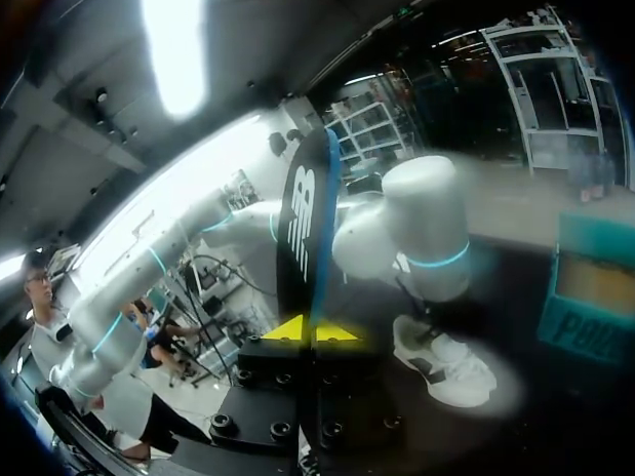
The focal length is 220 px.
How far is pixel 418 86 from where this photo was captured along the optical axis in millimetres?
3412

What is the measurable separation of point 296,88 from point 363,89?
5.170 feet

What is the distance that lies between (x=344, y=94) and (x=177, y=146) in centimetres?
389.7

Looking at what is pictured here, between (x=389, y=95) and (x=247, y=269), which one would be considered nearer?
(x=247, y=269)

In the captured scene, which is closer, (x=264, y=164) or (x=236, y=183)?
(x=236, y=183)

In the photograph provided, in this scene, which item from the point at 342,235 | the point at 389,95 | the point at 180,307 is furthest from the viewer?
the point at 389,95

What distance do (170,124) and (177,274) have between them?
3367 mm

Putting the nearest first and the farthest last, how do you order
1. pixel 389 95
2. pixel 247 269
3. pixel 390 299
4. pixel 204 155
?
pixel 390 299
pixel 247 269
pixel 389 95
pixel 204 155

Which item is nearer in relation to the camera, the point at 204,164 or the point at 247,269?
the point at 247,269

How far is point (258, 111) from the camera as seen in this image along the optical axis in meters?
4.183

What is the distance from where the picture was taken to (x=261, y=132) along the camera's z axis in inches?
169.11

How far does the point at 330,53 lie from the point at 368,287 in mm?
4206

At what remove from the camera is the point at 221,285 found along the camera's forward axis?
3.069m

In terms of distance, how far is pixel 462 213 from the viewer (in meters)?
0.220

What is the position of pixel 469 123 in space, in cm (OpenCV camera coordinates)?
(290.8, -215.8, 294.2)

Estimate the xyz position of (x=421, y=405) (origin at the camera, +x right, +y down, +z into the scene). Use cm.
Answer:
(22.2, 35.6, 31.7)

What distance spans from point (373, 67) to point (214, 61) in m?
3.100

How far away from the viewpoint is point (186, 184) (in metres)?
3.761

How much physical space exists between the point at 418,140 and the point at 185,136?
4.512m

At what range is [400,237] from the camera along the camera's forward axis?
24.9 cm

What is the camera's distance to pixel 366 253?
0.980 ft

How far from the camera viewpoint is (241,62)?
2601 millimetres

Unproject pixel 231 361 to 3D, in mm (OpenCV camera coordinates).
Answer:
(-818, 1189, 1718)
